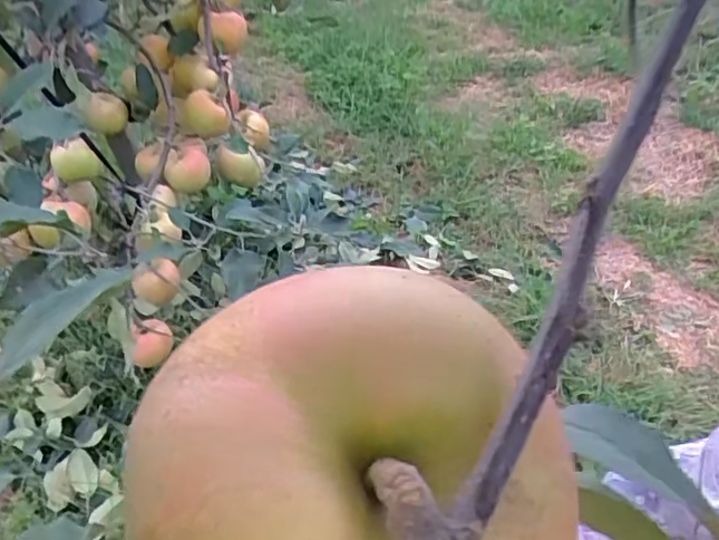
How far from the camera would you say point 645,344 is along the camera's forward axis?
1.51 m

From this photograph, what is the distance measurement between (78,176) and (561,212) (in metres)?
1.43

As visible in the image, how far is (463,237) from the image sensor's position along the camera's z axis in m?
1.88

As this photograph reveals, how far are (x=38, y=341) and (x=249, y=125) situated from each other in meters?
1.00

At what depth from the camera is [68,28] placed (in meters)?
1.04

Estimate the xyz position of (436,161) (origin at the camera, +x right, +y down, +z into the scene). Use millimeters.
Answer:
(261, -369, 2176)

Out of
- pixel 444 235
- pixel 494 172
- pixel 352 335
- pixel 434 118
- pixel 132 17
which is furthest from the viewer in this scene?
pixel 434 118

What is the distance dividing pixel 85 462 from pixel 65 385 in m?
0.19

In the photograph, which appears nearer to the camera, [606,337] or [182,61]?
[182,61]

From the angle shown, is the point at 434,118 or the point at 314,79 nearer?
the point at 434,118

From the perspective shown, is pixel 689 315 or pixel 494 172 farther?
pixel 494 172

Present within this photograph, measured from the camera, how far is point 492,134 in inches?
92.11

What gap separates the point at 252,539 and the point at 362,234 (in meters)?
1.69

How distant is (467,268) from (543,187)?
1.905ft

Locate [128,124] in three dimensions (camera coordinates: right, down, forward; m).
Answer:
(-0.449, -0.283, 1.251)

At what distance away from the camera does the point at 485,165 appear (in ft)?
7.08

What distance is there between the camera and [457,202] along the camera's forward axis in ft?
6.53

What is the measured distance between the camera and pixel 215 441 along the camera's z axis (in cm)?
9.9

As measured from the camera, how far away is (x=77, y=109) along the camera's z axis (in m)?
1.14

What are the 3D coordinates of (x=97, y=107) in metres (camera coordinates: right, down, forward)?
(-0.481, -0.298, 1.180)

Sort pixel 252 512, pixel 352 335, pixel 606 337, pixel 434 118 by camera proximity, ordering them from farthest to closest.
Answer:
1. pixel 434 118
2. pixel 606 337
3. pixel 352 335
4. pixel 252 512

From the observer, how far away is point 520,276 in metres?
1.67

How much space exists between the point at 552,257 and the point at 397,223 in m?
0.46
